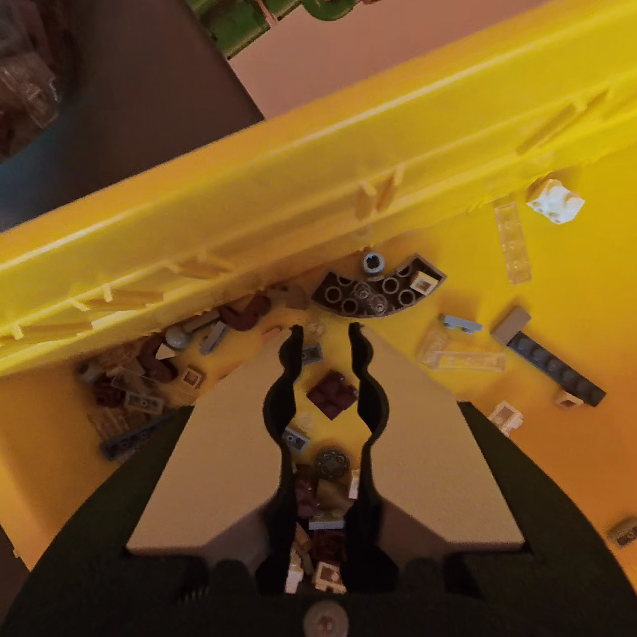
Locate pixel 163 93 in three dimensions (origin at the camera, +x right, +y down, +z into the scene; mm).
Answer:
(-59, -85, 160)

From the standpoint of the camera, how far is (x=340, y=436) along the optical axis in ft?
0.539

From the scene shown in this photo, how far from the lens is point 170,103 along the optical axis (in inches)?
6.31

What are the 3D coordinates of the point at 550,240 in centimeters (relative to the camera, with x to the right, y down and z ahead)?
(9.5, -3.0, 15.5)

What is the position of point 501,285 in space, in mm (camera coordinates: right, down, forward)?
(77, -12, 157)

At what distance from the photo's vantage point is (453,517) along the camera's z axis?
2.48 inches

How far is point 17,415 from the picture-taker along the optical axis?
0.422ft

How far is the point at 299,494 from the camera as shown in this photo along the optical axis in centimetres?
14.7

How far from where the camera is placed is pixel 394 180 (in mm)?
86

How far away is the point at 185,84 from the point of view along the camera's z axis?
0.160 metres

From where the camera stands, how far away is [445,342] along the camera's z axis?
157mm

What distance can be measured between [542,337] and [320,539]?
0.129 meters

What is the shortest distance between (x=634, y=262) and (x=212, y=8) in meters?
0.192

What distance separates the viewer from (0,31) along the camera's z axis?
0.129 meters

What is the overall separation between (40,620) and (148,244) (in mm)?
62
